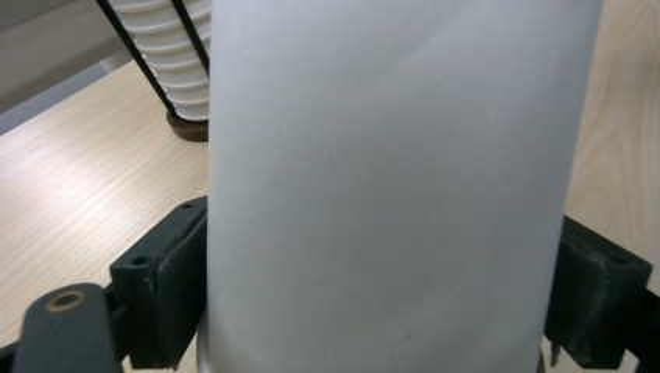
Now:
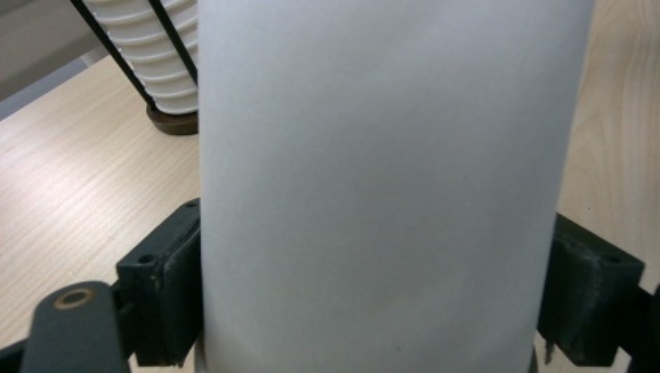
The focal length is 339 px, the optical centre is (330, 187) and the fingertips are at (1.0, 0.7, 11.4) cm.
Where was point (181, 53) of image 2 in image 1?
[204, 62]
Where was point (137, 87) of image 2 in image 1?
[159, 94]
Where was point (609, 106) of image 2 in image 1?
[627, 127]
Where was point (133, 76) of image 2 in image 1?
[155, 83]
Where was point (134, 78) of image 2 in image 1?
[156, 84]
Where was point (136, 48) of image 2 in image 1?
[161, 57]
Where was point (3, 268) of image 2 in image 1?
[23, 265]
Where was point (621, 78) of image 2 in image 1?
[641, 99]
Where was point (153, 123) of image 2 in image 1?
[172, 129]
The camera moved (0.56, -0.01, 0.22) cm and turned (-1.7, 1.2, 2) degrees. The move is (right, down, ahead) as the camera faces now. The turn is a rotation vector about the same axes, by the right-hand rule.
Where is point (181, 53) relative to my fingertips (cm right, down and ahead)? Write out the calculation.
Match in image 1: (204, 62)
Lens distortion: small
With the camera's turn undone = (204, 62) rotated by (1.7, -1.2, -2) degrees = (190, 54)
Disparity in x = 190 - 181 = 9 px, too small to triangulate
Depth by eye ~ 23.1 cm
Right of the camera = (x - centre x) * depth / focal length = (181 - 330) * 23.1 / 339 = -10.2 cm
Down from the camera = (y - centre y) * depth / focal length = (53 - 187) * 23.1 / 339 = -9.1 cm
Offset = (right, down, depth) - fingertips = (-10.2, -9.1, 23.1) - (1.0, 0.7, 11.4) = (-11.2, -9.8, 11.7) cm
Would the fingertips close on that exact spot? no
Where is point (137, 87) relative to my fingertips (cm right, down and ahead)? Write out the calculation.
Match in image 1: (159, 94)
Lens distortion: small
With the camera's turn undone = (159, 94) rotated by (1.7, -1.2, -2) degrees = (145, 88)
Disparity in x = 145 - 137 = 8 px, too small to triangulate
Depth by eye ~ 26.9 cm
Right of the camera = (x - centre x) * depth / focal length = (137 - 330) * 26.9 / 339 = -15.3 cm
Down from the camera = (y - centre y) * depth / focal length = (87 - 187) * 26.9 / 339 = -7.9 cm
Offset = (right, down, depth) - fingertips = (-15.3, -7.9, 26.9) - (1.0, 0.7, 11.4) = (-16.3, -8.6, 15.5) cm
Would the fingertips close on that exact spot? no
